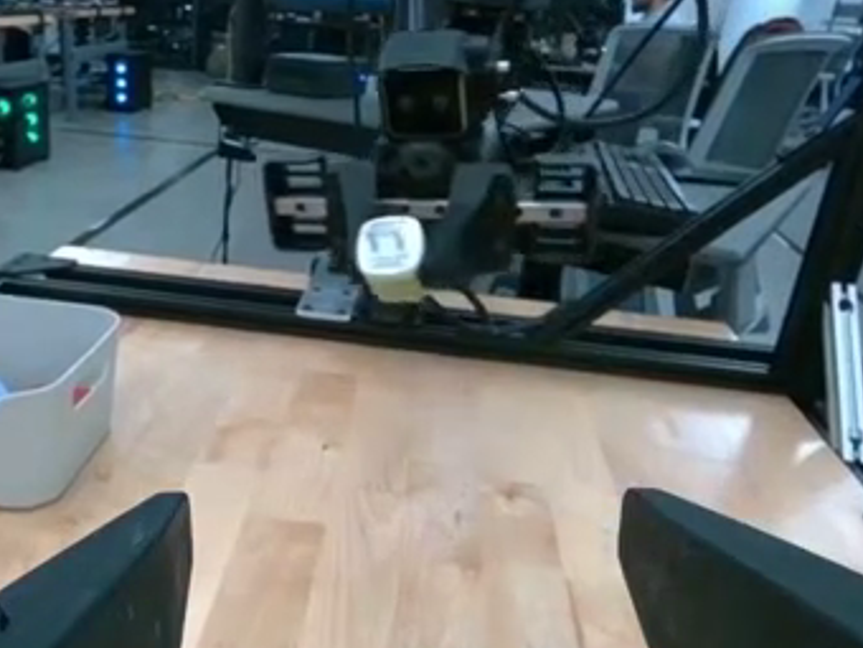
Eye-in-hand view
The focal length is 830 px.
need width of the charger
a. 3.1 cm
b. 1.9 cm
a.
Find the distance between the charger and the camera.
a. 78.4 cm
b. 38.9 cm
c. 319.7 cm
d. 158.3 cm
b.
